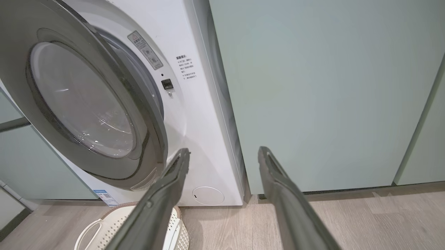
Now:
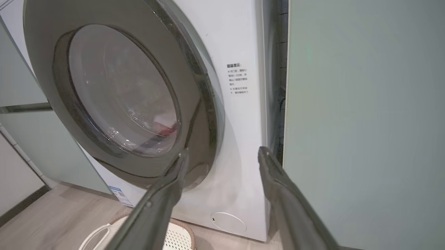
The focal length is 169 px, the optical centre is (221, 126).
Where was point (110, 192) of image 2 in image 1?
[96, 197]
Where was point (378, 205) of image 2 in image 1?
[314, 150]
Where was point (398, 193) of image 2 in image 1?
[324, 137]
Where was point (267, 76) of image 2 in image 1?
[209, 62]
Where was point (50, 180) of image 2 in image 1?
[31, 202]
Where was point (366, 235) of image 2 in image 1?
[315, 178]
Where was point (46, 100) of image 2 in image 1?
[19, 116]
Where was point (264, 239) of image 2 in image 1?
[240, 203]
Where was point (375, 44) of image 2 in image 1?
[274, 28]
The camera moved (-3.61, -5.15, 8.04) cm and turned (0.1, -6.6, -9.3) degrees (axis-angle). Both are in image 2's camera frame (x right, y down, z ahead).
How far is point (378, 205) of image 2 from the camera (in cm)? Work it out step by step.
In image 1: (314, 150)
Lens distortion: too large to triangulate
Depth by eye ≈ 31.4 cm
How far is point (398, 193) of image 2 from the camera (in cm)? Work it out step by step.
In image 1: (324, 137)
Lens distortion: too large to triangulate
Depth by eye ≈ 28.8 cm
